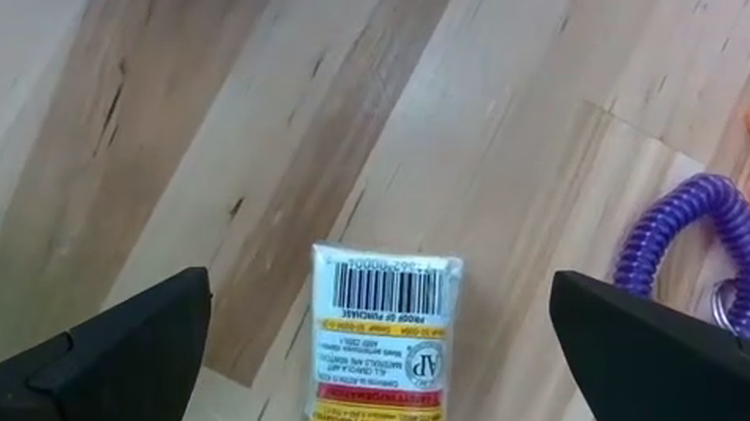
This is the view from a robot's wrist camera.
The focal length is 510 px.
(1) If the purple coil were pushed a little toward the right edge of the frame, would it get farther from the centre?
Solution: Yes.
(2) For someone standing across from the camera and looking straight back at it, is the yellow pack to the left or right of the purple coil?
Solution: Right.
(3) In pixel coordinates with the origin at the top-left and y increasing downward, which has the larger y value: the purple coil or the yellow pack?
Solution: The yellow pack.
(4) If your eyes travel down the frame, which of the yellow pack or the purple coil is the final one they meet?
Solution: The yellow pack.
